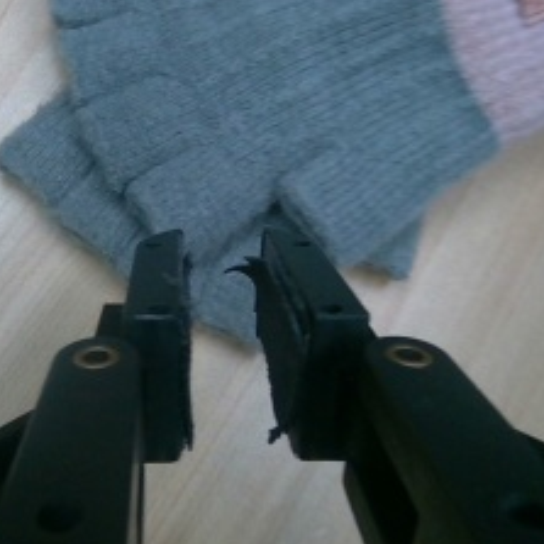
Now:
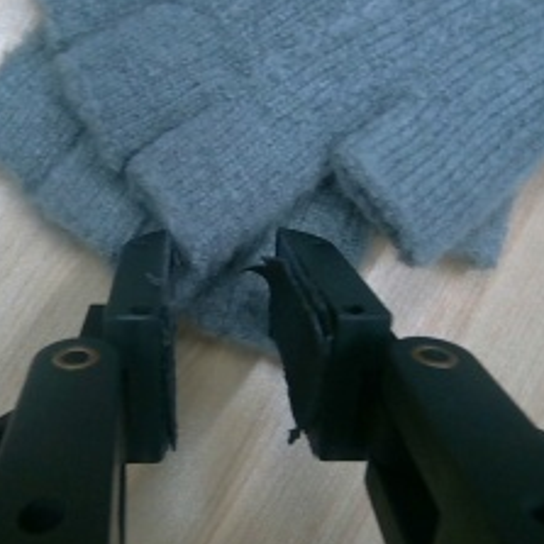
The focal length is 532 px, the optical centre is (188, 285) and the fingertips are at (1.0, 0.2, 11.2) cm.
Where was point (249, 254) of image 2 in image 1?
[218, 259]
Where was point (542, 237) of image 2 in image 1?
[449, 260]
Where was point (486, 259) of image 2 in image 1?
[400, 272]
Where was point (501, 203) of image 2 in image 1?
[405, 226]
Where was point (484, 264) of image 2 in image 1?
[398, 276]
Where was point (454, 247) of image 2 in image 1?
[371, 258]
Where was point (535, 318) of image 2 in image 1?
[444, 323]
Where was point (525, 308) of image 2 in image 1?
[436, 315]
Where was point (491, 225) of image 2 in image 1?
[403, 245]
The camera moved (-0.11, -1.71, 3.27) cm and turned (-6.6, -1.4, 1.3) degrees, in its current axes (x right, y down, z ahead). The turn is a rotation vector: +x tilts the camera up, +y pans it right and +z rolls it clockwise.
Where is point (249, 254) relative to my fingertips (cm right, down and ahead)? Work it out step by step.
Match in image 1: (218, 259)
Lens distortion: small
Corrected for the turn = (218, 259) rotated by (6.6, 1.4, -1.3) degrees = (230, 196)
Parallax in y = 196 - 254 = -58 px
Pixels from centre = 196 - 285 = -89 px
Depth = (focal length * move down - pixels from centre * move ahead) / parallax = (532 * (-1.71) - (-89) * 3.27) / (-58) = (-909.72 - (-291.03)) / (-58) = -618.69 / (-58) = 10.7 cm
Right of the camera = (x - centre x) * depth / focal length = (249 - 188) * 10.7 / 532 = 1.2 cm
Down from the camera = (y - centre y) * depth / focal length = (254 - 285) * 10.7 / 532 = -0.6 cm
From the fingertips = (right, down, depth) - fingertips = (1.2, -0.6, 10.7) - (1.0, 0.2, 11.2) = (0.2, -0.8, -0.5) cm
Between the fingers? yes
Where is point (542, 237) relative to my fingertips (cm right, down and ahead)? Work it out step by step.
Match in image 1: (449, 260)
Lens distortion: small
Corrected for the turn = (449, 260) rotated by (6.6, 1.4, -1.3) degrees = (467, 191)
Parallax in x = 467 - 542 = -75 px
Pixels from centre = 467 - 188 = 279 px
Depth = (focal length * move right - pixels from centre * move ahead) / parallax = (532 * (-0.11) - 279 * 3.27) / (-75) = (-58.52 - 912.33) / (-75) = -970.85 / (-75) = 12.9 cm
Right of the camera = (x - centre x) * depth / focal length = (542 - 188) * 12.9 / 532 = 8.6 cm
Down from the camera = (y - centre y) * depth / focal length = (237 - 285) * 12.9 / 532 = -1.2 cm
From the fingertips = (right, down, depth) - fingertips = (8.6, -1.2, 12.9) - (1.0, 0.2, 11.2) = (7.6, -1.4, 1.7) cm
Between the fingers? no
